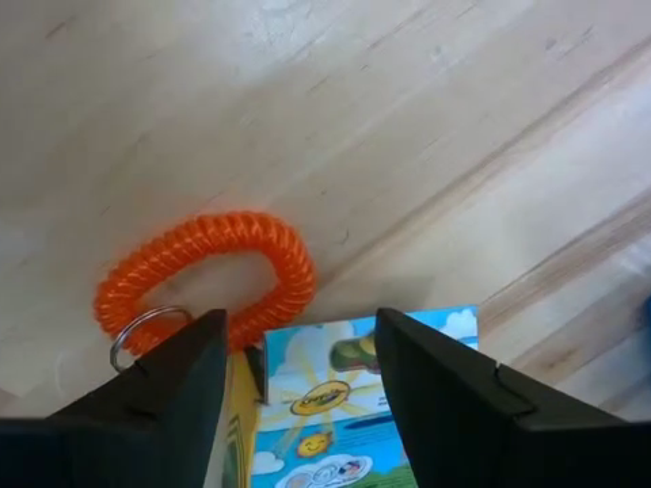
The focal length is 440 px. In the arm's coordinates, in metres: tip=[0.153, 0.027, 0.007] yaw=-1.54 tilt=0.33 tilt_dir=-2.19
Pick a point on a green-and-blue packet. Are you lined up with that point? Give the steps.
Green-and-blue packet: at (350, 395)
Spot straight below the gripper: (289, 293)
Offset right in the image ≈ 0.015 m
Offset up in the image ≈ -0.030 m
Image right, in the arm's axes = (cos(yaw), sin(yaw)) = (cos(-1.54), sin(-1.54)) = (0.031, -1.000)
Image up, in the arm's axes = (-sin(yaw), cos(yaw)) = (1.000, 0.031)
Move = offset right × image right + offset up × image up = 0.015 × (0.031, -1.000) + (-0.030) × (1.000, 0.031) = (-0.030, -0.016) m
Goal = tip + move = (0.153, 0.027) + (-0.030, -0.016) = (0.123, 0.011) m
Distance to move = √((-0.030)² + (-0.016)²) = 0.034 m
Lined up (within 0.02 m)? 0.034 ≥ 0.02, so no
